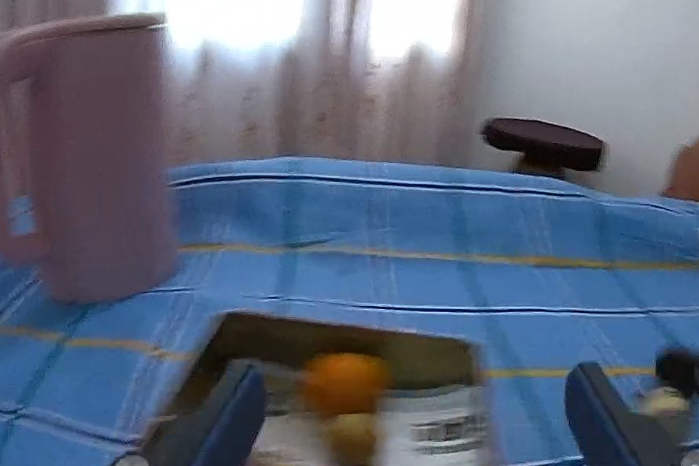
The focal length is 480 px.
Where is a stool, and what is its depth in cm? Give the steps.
Pixel: (544, 144)
Edges: (483, 140), (605, 158)
Apparent size = √((605 − 483)² + (158 − 140)²) = 123 px
Real size ≈ 57.1 cm
Depth = focal length × real size ÷ apparent size = 480 × 57.1 ÷ 123 = 222.8 cm
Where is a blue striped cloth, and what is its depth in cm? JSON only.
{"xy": [427, 241], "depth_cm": 44.4}
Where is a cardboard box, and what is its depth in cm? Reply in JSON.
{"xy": [349, 335], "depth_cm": 25.7}
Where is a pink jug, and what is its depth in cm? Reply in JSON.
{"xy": [76, 155], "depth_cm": 26.9}
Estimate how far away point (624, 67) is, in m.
2.241
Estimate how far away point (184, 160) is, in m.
1.070
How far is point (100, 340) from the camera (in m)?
0.269
